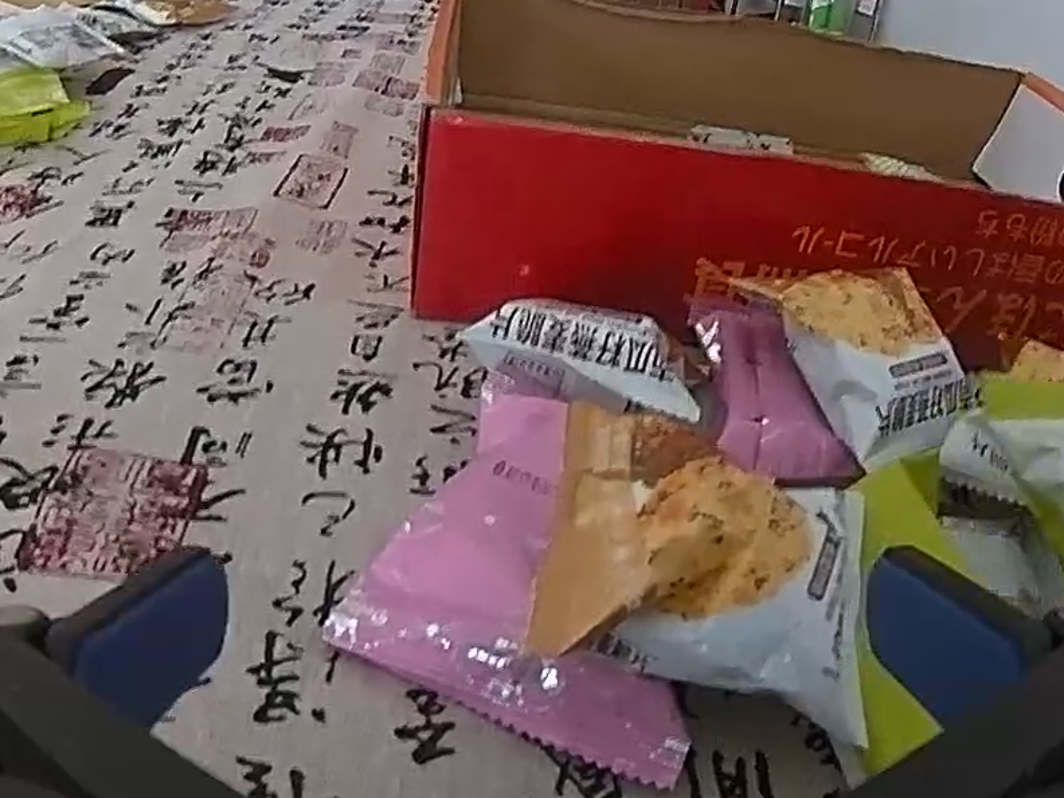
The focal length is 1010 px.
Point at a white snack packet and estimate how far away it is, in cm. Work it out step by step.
Position in the image: (598, 356)
Edge pixels: (465, 331), (680, 372)
Span in the image = √((680 - 465)² + (372 - 331)²) = 219 px
Real span ≈ 5.7 cm
Distance from the camera = focal length × real span / span in the image = 1010 × 5.7 / 219 = 26.3 cm
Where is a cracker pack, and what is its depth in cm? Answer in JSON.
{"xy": [875, 356], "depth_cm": 25.8}
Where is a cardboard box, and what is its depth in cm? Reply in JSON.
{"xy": [591, 139], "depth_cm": 29.3}
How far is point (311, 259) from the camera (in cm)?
34.8
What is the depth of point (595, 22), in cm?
50.1
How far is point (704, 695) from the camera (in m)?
0.199
